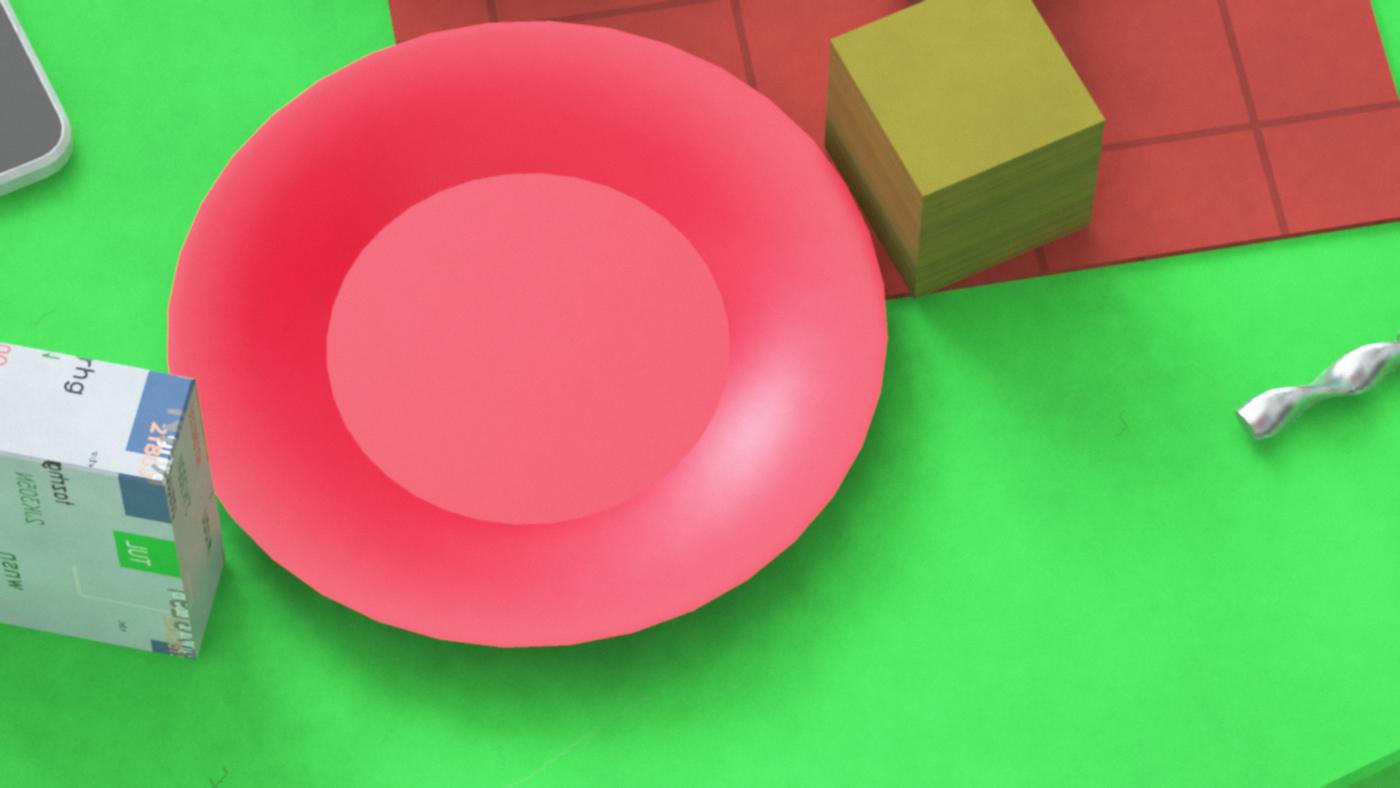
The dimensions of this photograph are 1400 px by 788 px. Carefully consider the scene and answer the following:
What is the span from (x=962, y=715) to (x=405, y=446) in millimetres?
145

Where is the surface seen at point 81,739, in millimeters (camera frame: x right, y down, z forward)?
(-141, 79, 1155)

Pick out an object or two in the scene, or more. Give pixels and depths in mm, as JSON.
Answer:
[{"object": "block", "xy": [961, 135], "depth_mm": 1176}]

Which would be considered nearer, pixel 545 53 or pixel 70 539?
pixel 70 539

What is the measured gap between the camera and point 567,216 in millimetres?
1215

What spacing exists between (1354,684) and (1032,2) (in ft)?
0.58

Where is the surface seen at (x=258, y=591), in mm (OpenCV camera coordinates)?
(-102, 46, 1173)

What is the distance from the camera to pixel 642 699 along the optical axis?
3.807ft

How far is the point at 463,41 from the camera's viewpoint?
4.024ft

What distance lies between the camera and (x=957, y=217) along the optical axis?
118.4 cm

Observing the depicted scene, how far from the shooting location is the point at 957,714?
1.16 meters

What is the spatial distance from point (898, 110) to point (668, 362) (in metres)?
0.08

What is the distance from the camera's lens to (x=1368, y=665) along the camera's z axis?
1166mm

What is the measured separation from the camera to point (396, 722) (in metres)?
1.16

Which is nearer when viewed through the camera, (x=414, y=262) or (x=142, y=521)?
(x=142, y=521)

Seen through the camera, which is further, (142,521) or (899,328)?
(899,328)

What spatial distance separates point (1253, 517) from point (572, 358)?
164 millimetres

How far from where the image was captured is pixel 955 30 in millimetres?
1190
